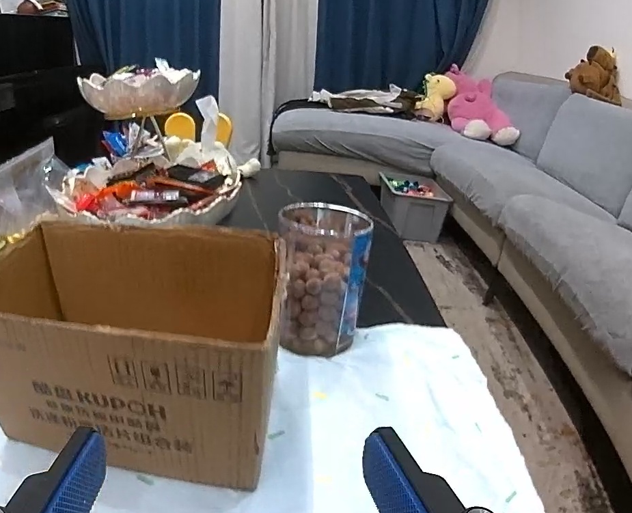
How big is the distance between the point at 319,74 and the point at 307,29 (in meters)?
0.308

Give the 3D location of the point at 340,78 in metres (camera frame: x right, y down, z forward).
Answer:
(0.196, -1.150, 2.560)

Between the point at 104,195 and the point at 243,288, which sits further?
the point at 104,195

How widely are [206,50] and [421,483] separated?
2.688m

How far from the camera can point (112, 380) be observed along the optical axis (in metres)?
0.230

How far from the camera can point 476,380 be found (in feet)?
1.440

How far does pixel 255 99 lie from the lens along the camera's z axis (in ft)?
8.174

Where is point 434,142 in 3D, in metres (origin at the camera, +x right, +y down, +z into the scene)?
(0.578, -0.551, 1.926)

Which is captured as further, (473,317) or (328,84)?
(328,84)

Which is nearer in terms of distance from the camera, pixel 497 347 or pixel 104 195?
pixel 104 195

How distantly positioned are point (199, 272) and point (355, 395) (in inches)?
7.57

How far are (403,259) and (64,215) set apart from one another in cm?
52.8

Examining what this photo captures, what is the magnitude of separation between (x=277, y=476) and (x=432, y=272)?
137.2cm

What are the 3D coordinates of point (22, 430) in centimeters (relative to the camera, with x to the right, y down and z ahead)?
(-24.2, 14.1, 26.6)

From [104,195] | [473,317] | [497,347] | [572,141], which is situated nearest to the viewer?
[104,195]

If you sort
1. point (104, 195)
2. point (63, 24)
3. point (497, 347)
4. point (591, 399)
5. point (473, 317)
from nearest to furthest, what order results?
point (104, 195), point (591, 399), point (497, 347), point (473, 317), point (63, 24)

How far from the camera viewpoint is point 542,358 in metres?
1.165

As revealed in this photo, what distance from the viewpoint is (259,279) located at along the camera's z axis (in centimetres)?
36.3

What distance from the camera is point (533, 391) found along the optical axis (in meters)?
1.032

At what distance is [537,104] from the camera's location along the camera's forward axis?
2013 millimetres

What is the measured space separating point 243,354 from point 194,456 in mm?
110

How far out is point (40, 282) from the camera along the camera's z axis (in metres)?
0.342

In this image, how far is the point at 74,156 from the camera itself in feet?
6.638
